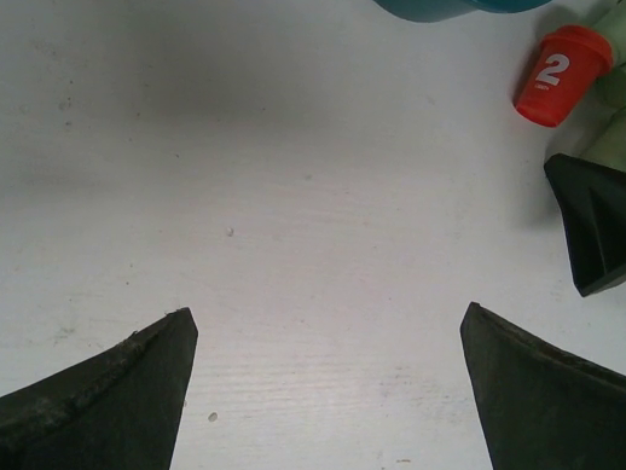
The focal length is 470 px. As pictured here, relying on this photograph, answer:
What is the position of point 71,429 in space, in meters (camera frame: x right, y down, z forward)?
(-0.036, 0.029, 0.068)

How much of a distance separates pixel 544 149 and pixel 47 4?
0.255 meters

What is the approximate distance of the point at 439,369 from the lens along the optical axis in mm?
271

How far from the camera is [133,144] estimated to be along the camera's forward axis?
0.196 m

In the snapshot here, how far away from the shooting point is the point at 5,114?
0.177m

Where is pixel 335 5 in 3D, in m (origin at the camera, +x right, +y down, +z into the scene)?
(0.010, -0.105, 0.218)

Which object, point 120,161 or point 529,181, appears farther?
point 529,181

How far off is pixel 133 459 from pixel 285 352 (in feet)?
0.477

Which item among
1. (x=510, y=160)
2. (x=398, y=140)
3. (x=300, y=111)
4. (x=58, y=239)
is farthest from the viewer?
(x=510, y=160)

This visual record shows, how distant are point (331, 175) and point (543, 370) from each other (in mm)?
154

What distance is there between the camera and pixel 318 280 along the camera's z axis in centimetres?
23.5

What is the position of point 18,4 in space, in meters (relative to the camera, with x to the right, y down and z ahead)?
(-0.110, -0.087, 0.174)

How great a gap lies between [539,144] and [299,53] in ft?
0.489

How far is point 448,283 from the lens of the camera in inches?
10.42

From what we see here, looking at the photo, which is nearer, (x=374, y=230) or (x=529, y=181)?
(x=374, y=230)

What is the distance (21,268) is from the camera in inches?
7.36

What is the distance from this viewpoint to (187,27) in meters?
0.197

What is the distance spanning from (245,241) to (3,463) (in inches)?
6.61

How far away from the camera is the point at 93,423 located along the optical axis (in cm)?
7.5

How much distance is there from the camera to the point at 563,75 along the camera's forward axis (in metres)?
0.240

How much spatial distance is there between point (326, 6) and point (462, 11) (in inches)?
2.35

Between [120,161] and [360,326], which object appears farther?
[360,326]

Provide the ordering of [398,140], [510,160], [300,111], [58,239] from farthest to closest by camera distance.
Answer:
1. [510,160]
2. [398,140]
3. [300,111]
4. [58,239]
